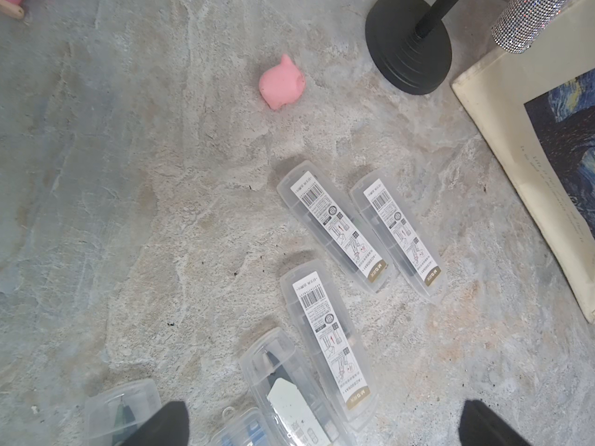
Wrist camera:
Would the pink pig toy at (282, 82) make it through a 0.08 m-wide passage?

yes

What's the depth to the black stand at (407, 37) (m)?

approx. 0.351 m

